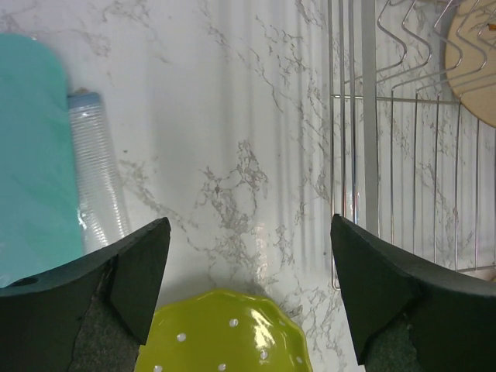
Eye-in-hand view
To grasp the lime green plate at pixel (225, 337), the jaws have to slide left.
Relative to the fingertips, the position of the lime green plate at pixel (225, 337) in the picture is lower.
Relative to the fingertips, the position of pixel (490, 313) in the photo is lower.
